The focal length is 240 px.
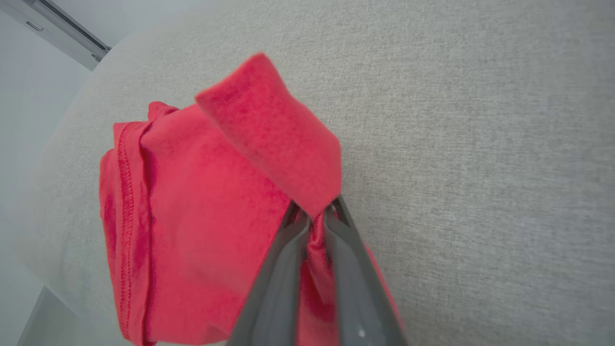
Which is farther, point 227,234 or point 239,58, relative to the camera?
point 239,58

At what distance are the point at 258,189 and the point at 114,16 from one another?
1152 mm

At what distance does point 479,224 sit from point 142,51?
1.648ft

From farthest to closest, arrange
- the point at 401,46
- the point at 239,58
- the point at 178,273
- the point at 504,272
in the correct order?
the point at 239,58, the point at 401,46, the point at 178,273, the point at 504,272

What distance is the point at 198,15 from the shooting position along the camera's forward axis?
0.365 m

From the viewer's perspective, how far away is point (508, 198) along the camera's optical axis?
122 millimetres

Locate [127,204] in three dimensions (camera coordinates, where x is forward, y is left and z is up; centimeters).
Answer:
(16.2, 12.4, -2.3)

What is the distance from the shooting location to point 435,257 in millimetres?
126

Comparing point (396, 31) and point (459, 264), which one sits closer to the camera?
point (459, 264)

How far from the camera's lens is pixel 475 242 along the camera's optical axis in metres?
0.121

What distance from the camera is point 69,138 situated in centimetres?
36.6

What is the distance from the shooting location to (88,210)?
0.894 feet

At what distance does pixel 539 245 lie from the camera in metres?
0.110

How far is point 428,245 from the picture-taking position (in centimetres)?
12.9

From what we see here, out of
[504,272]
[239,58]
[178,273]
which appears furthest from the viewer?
[239,58]

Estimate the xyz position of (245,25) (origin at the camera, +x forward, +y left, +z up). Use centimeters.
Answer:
(28.7, 7.4, 18.0)

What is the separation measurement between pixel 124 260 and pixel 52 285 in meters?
0.240

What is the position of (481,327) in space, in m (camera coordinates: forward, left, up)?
(0.110, -0.085, -0.075)

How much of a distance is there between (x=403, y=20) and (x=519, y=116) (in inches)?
4.71

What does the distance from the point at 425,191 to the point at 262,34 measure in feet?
0.780

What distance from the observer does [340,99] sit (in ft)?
0.603

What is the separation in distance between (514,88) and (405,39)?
0.086 m

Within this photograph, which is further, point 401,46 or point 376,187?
point 401,46
